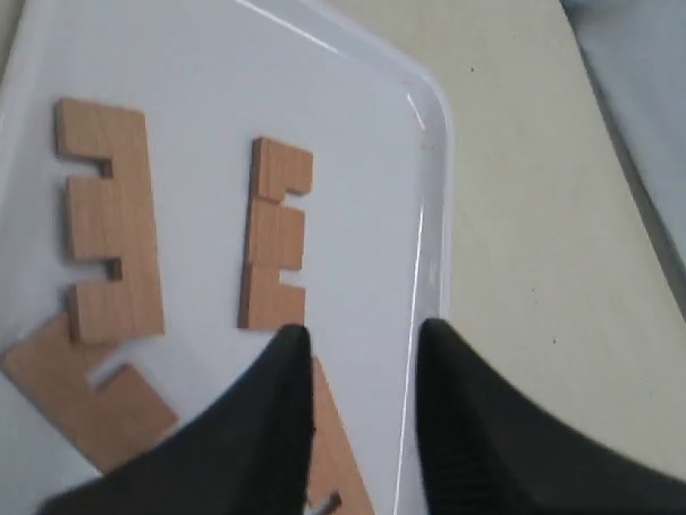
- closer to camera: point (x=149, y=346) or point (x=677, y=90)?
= point (x=149, y=346)
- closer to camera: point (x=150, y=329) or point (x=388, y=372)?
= point (x=150, y=329)
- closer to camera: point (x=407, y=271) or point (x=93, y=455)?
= point (x=93, y=455)
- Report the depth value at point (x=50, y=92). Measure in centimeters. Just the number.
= 16.4
